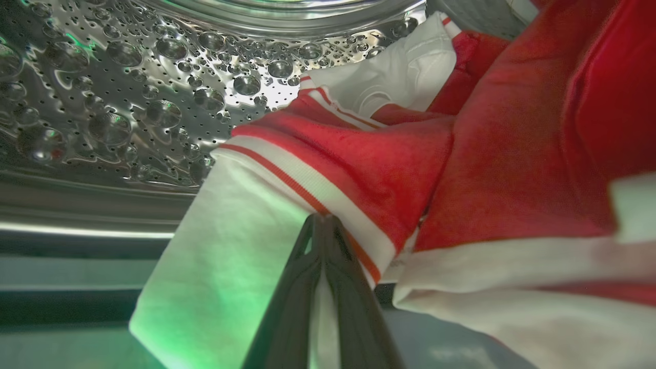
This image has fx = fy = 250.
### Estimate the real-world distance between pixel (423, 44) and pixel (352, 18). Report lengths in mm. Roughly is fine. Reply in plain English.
Roughly 137 millimeters in a straight line.

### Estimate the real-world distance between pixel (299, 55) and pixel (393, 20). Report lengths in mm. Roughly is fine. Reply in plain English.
Roughly 104 millimeters in a straight line.

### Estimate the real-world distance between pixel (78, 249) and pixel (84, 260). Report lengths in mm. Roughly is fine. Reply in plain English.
Roughly 4 millimeters in a straight line.

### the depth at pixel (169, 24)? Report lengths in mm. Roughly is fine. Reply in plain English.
Close to 228 millimeters.

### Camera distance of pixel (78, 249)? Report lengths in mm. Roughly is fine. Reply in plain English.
The camera is 77 millimeters from pixel (78, 249).

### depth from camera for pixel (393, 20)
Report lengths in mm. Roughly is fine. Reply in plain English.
Its depth is about 251 millimeters.

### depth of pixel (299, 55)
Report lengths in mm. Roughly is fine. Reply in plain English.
253 millimeters or so.

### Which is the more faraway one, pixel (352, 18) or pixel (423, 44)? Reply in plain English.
Pixel (352, 18) is more distant.

